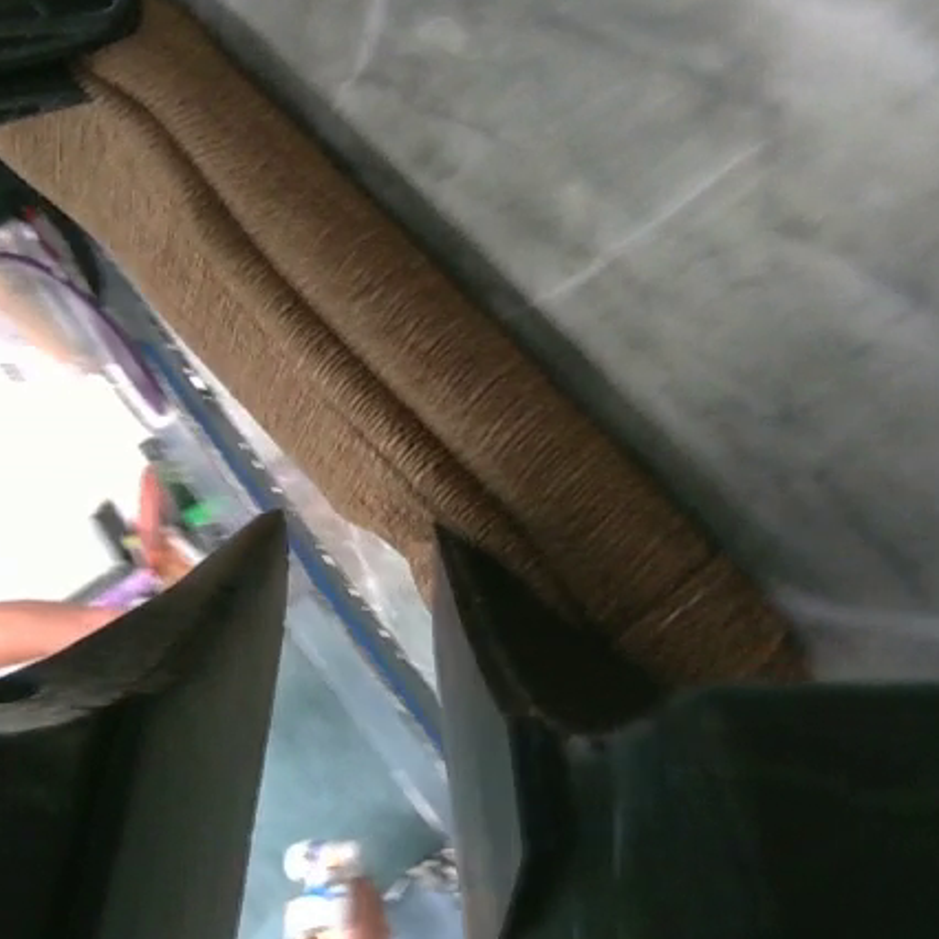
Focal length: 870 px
Are the gripper fingertips closer than 3in to the napkin at pixel (393, 347)?
[1] Yes
[2] No
1
